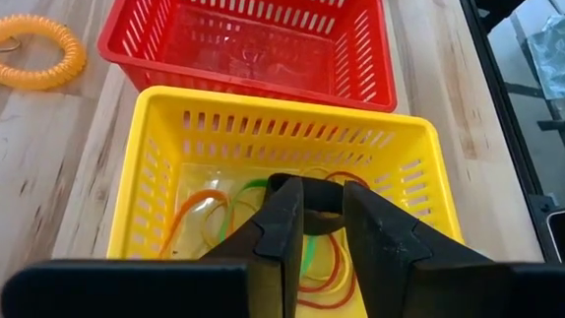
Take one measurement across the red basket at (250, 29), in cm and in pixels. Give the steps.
True size ≈ 15.3 cm
Opposite edges: (110, 16), (386, 40)
Size in the image = sqrt((386 - 110)^2 + (40 - 16)^2) = 277 px
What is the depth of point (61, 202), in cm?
16.2
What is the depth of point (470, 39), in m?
0.326
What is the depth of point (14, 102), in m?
0.176
